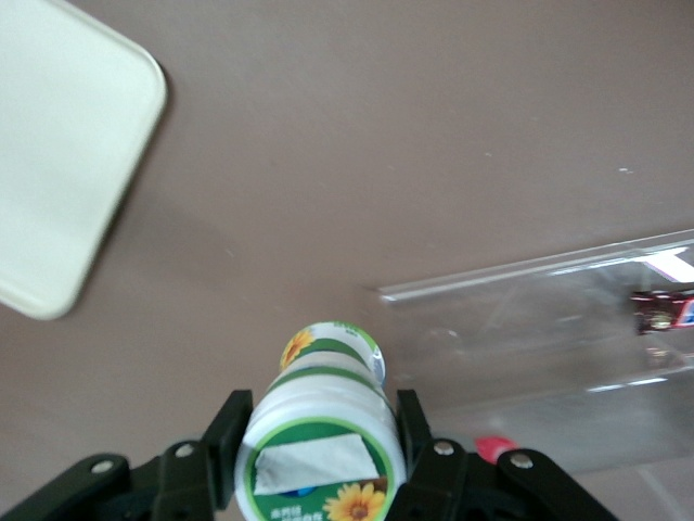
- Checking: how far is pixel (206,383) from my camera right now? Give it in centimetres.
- roughly 41.6 cm
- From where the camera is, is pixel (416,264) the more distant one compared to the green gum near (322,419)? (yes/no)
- yes
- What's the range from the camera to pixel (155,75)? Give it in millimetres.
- roughly 355 mm
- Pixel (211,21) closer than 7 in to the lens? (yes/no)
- no
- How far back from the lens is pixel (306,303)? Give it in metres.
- roughly 0.398 m
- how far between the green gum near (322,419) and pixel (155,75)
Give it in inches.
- roughly 13.7 in
